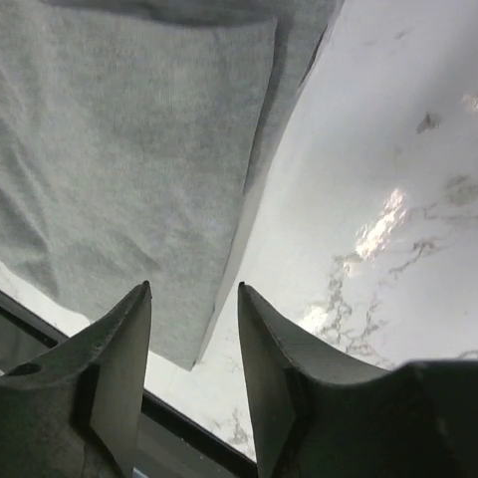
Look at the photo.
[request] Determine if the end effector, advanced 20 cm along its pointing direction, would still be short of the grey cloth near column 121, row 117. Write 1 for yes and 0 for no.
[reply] 0
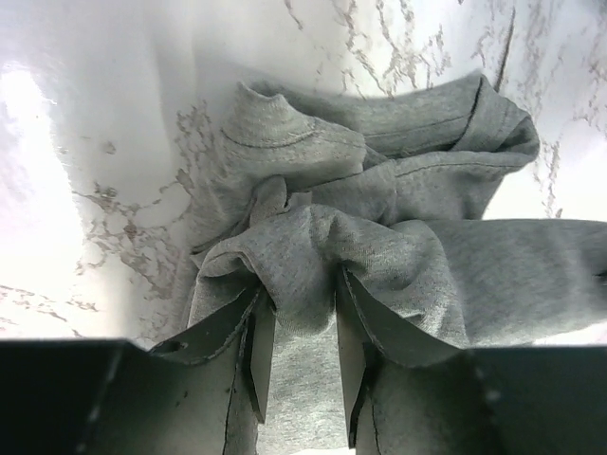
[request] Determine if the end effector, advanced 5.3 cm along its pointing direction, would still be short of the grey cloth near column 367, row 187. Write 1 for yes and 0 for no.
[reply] 0
